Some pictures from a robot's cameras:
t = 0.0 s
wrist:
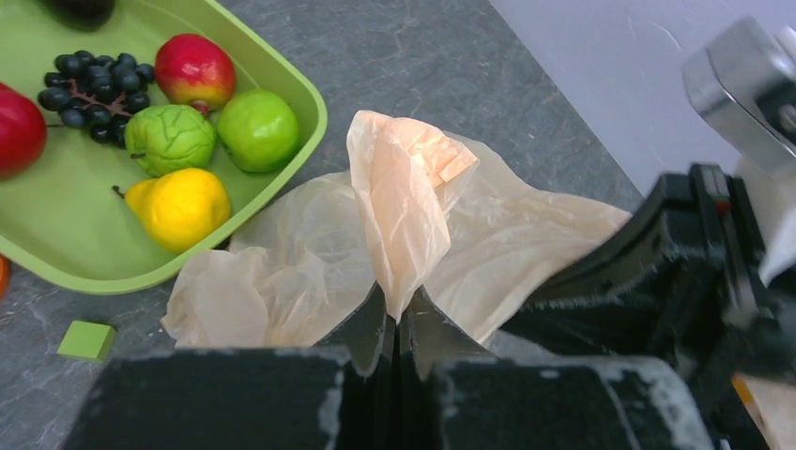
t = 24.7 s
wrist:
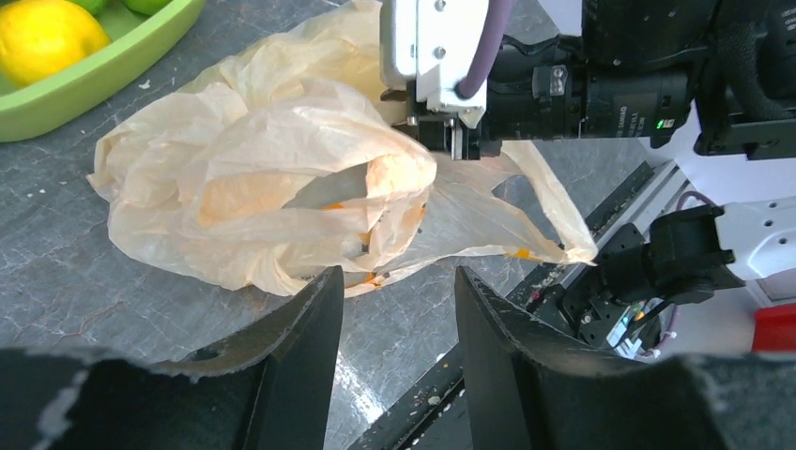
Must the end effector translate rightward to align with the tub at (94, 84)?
no
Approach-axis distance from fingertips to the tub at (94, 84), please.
17.5 cm
